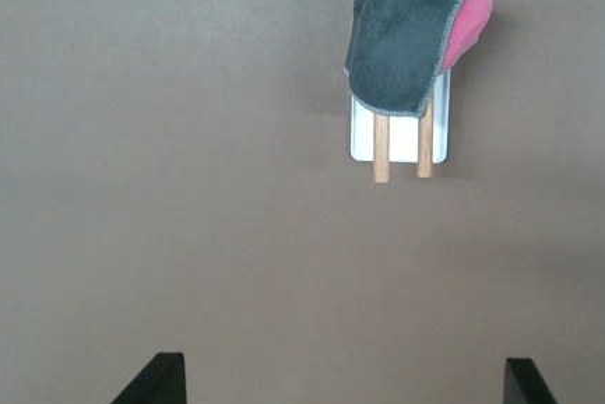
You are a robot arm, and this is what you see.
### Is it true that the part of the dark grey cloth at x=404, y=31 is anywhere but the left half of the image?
yes

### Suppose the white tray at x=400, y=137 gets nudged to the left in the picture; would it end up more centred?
yes

